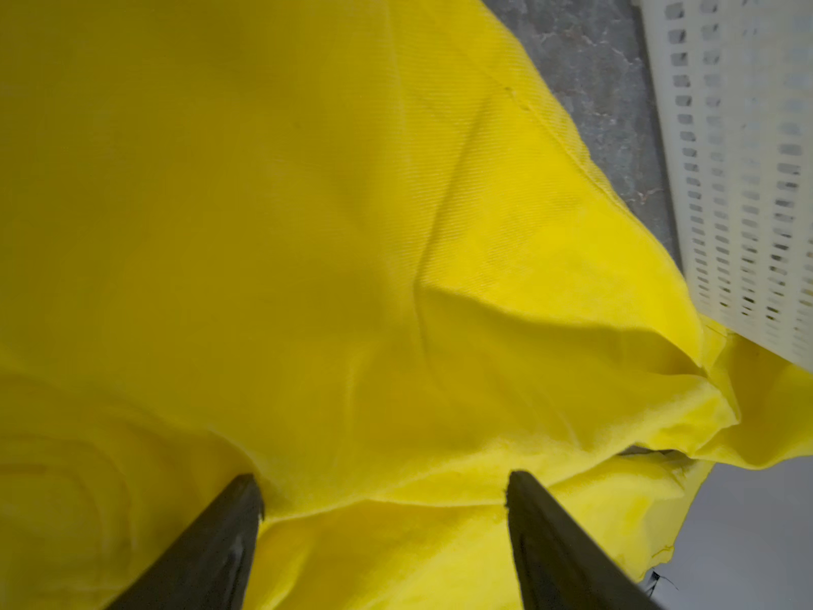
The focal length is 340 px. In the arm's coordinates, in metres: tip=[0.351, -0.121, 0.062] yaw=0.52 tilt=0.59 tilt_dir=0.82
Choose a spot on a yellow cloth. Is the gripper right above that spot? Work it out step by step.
Yellow cloth: pixel (263, 238)
Spot straight below the gripper: (373, 494)
Gap right in the picture ≈ -0.014 m
Gap up in the picture ≈ 0.064 m
Picture right, in the arm's axes = (cos(yaw), sin(yaw)) = (cos(0.52), sin(0.52)) = (0.868, 0.497)
Picture up, in the arm's axes = (-sin(yaw), cos(yaw)) = (-0.497, 0.868)
Move = gap right × picture right + gap up × picture up = -0.014 × (0.868, 0.497) + 0.064 × (-0.497, 0.868) = (-0.044, 0.049) m
New position = tip + move = (0.351, -0.121) + (-0.044, 0.049) = (0.307, -0.072) m
Distance to move = √((-0.044)² + 0.049²) = 0.066 m
Lined up (within 0.02 m)? 0.066 ≥ 0.02, so no
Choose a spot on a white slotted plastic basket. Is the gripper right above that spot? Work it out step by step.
White slotted plastic basket: pixel (754, 64)
Spot straight below the gripper: (373, 494)
Gap right in the picture ≈ 0.173 m
Gap up in the picture ≈ 0.120 m
Picture right, in the arm's axes = (cos(yaw), sin(yaw)) = (cos(0.52), sin(0.52)) = (0.868, 0.497)
Picture up, in the arm's axes = (-sin(yaw), cos(yaw)) = (-0.497, 0.868)
Move = gap right × picture right + gap up × picture up = 0.173 × (0.868, 0.497) + 0.120 × (-0.497, 0.868) = (0.091, 0.190) m
New position = tip + move = (0.351, -0.121) + (0.091, 0.190) = (0.442, 0.069) m
Distance to move = √(0.091² + 0.190²) = 0.211 m
Lined up (within 0.02 m)? 0.211 ≥ 0.02, so no
